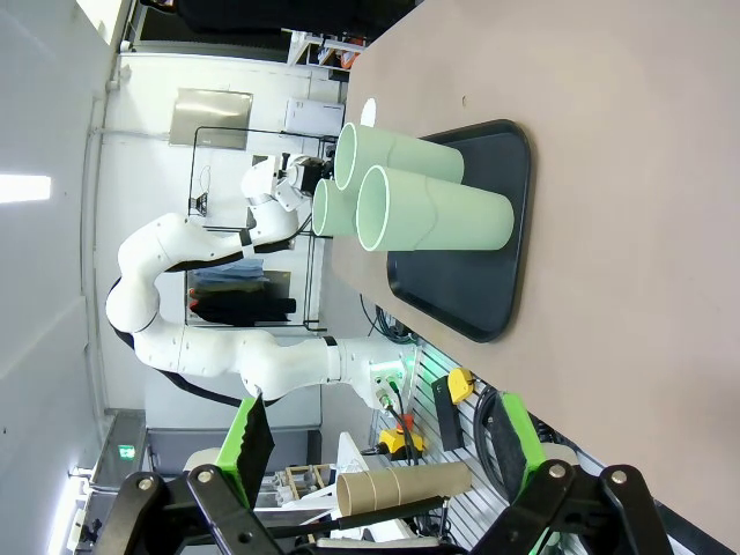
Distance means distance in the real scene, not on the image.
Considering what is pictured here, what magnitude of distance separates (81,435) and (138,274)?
378.9 cm

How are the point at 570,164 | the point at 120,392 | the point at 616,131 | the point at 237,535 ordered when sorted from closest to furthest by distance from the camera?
the point at 237,535
the point at 616,131
the point at 570,164
the point at 120,392

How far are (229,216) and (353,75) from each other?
3357 mm

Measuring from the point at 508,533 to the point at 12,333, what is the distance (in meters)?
3.159

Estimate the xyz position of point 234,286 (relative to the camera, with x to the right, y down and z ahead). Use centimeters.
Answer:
(-141.7, -5.1, 412.8)

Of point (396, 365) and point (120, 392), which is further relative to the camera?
point (120, 392)

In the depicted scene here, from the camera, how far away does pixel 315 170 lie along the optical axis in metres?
0.785

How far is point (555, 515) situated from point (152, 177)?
445.8 centimetres

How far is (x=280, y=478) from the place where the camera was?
3.463m

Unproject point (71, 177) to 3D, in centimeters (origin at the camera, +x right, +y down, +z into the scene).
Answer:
(-266.0, -100.2, 292.8)

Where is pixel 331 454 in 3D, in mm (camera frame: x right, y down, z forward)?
(-452, 1770, 4297)

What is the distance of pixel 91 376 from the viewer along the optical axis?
3.731 meters

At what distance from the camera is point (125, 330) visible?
2.594 feet

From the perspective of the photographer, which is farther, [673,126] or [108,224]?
[108,224]

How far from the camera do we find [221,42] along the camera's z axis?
12.088ft

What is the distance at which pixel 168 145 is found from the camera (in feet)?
12.201

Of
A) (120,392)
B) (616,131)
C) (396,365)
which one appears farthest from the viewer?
(120,392)

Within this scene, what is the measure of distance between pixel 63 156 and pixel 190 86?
1.559 meters

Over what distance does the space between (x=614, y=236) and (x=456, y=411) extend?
0.557 meters

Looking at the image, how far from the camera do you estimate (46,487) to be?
7.624ft

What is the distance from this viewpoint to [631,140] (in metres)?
0.293

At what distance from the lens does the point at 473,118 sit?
1.698 ft
